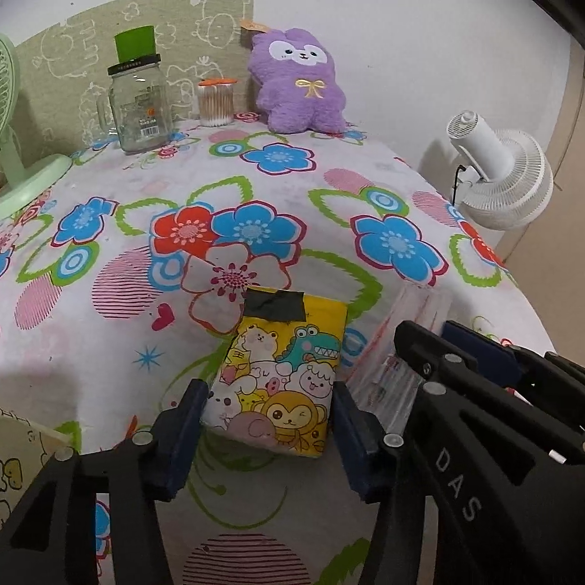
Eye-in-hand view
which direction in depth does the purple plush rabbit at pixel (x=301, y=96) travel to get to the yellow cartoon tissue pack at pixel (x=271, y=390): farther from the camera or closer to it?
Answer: closer
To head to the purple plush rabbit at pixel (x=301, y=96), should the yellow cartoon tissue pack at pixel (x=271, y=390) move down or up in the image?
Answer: up
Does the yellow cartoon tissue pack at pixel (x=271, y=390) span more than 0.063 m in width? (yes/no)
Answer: no
